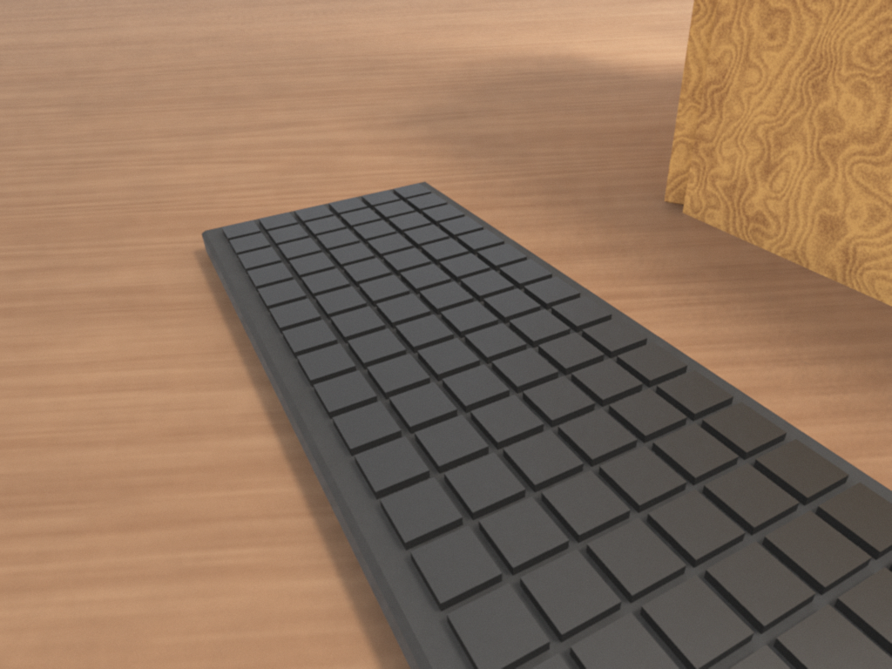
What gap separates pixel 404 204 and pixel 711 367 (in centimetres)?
17.8

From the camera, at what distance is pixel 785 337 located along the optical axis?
25.3 cm

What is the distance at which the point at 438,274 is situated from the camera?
0.896ft

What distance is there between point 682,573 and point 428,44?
2.725ft

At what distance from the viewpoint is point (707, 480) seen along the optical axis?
0.174 meters

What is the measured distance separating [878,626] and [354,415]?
139 millimetres

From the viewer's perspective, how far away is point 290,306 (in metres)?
0.257

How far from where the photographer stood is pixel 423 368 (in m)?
0.223

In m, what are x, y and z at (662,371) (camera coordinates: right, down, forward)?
(0.071, 0.012, 0.210)

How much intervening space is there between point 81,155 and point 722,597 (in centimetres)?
53.4

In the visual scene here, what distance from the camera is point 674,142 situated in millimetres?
347

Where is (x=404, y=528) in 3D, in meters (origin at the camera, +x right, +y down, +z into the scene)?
(-0.010, 0.048, 0.161)

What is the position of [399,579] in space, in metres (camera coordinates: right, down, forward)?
(-0.011, 0.058, 0.152)

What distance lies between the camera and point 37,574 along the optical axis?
17.5 cm

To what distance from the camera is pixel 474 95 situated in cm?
60.7

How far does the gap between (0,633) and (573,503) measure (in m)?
0.147

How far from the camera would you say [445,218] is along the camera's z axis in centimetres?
32.3

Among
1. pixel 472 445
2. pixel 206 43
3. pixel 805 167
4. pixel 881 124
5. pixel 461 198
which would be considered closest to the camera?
pixel 472 445

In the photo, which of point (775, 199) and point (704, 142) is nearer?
point (775, 199)

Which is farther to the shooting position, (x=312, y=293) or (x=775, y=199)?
(x=775, y=199)

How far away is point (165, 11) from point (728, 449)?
149.6 centimetres

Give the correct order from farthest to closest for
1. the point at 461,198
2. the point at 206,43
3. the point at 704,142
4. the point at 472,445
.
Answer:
the point at 206,43 > the point at 461,198 > the point at 704,142 > the point at 472,445

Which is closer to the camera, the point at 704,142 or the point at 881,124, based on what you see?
the point at 881,124
